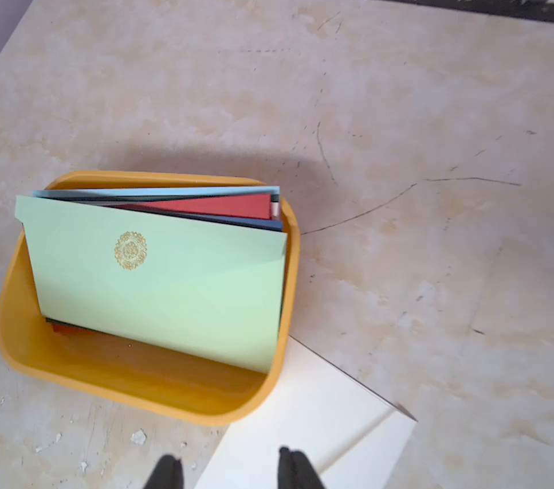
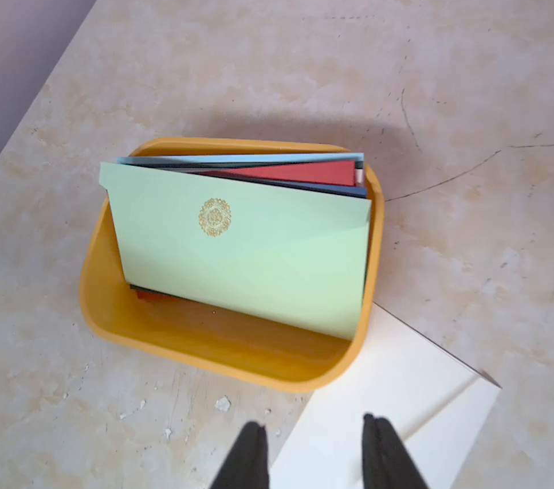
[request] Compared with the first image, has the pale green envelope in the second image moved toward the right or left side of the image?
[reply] Right
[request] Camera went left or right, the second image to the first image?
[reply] Right
